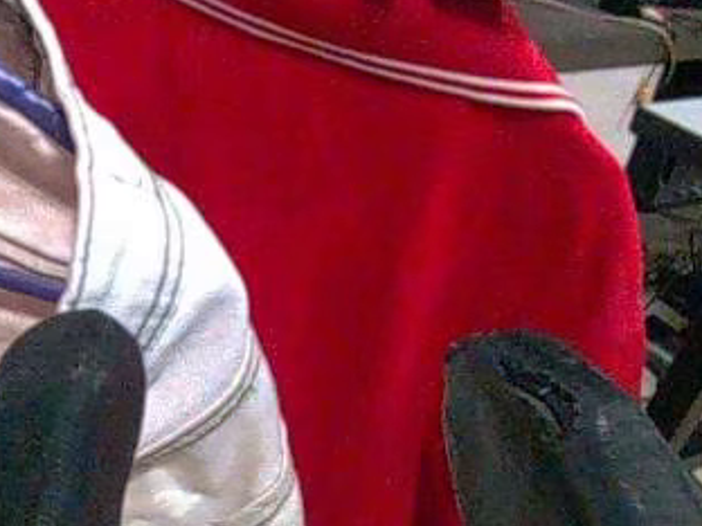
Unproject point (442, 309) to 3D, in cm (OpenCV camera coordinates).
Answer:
(3.5, 1.9, 38.0)

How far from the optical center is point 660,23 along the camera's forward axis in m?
1.074

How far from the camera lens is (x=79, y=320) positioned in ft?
0.307

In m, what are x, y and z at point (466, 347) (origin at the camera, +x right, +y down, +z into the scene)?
(0.012, 0.009, 0.103)

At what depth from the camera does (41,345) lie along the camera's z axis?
3.39 inches

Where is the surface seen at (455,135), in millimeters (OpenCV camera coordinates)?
(37, -46, 347)

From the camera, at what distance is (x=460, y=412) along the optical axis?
99mm

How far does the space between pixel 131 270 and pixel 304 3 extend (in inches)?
6.21

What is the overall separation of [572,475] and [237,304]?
0.157 m

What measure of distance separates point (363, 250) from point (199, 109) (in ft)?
0.279

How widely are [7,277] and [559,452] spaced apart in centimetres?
17.2

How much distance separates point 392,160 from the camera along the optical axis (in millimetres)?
353

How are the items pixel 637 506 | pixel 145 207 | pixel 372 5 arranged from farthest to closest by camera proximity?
pixel 372 5 → pixel 145 207 → pixel 637 506

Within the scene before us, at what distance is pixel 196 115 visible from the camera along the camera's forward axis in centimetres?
34.8

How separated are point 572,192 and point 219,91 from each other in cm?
13.4

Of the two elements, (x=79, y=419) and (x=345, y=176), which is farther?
(x=345, y=176)

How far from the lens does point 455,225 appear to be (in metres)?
0.363

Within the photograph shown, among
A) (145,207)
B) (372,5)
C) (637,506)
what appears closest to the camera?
(637,506)

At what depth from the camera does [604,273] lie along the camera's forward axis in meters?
0.357

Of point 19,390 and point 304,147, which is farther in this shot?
point 304,147

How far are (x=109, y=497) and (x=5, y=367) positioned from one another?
1.6cm

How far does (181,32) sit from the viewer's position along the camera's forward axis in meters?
0.334

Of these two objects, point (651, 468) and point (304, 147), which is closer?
point (651, 468)
